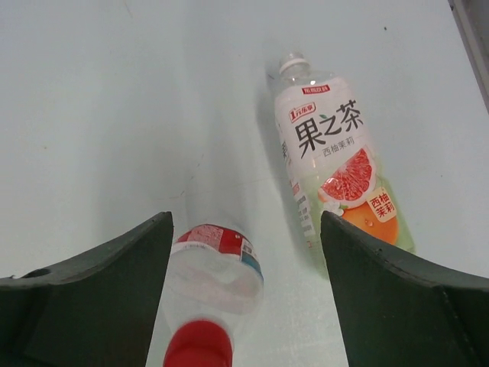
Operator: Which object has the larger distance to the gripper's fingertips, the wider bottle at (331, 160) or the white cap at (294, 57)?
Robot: white cap
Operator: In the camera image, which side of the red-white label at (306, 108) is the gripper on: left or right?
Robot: left
